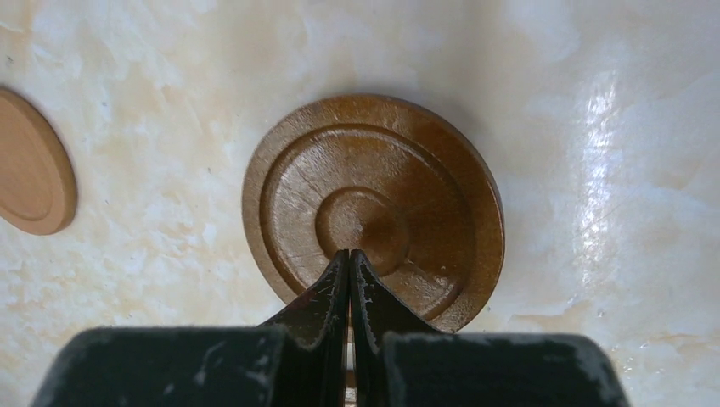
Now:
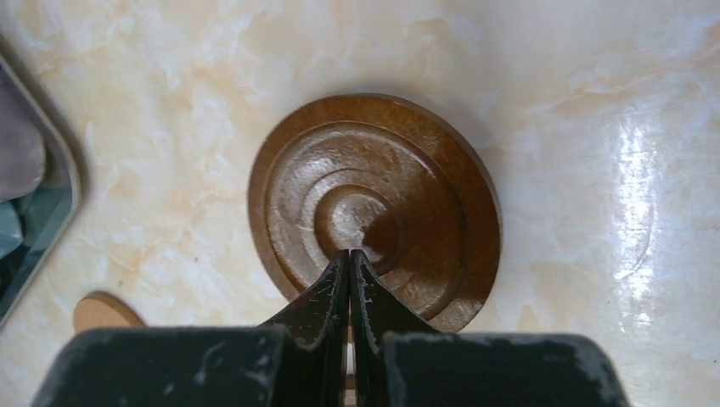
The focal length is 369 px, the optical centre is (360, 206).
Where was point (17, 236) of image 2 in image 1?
out of view
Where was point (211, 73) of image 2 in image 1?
out of view
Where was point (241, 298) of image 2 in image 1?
[165, 27]
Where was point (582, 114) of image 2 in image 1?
out of view
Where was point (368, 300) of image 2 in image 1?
on the gripper
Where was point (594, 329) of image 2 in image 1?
out of view
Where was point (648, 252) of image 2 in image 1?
out of view
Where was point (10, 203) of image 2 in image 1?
out of view
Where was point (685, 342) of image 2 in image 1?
out of view
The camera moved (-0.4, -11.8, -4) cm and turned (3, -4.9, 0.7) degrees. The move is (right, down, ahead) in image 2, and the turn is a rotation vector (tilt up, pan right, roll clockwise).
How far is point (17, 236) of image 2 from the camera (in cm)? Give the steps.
Same point in image 1: out of view, so can't triangulate
Depth by eye: about 27.3 cm
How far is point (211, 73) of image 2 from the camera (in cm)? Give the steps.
Same point in image 1: out of view, so can't triangulate
Depth by eye: about 16.6 cm
